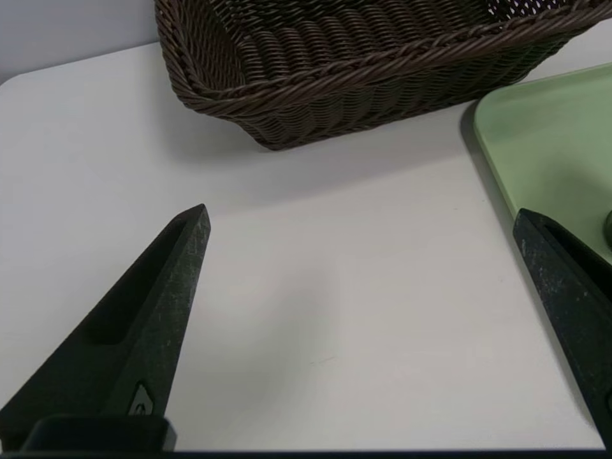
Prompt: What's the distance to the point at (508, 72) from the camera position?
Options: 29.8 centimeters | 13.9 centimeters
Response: 29.8 centimeters

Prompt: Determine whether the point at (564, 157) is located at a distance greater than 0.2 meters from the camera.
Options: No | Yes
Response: Yes

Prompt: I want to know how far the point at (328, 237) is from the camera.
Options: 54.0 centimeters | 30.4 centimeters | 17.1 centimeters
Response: 30.4 centimeters

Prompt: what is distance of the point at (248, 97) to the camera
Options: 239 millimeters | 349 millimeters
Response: 239 millimeters

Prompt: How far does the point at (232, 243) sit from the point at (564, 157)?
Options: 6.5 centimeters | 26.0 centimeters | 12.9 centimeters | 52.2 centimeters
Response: 26.0 centimeters

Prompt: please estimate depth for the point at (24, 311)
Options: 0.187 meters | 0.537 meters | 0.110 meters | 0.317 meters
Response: 0.317 meters

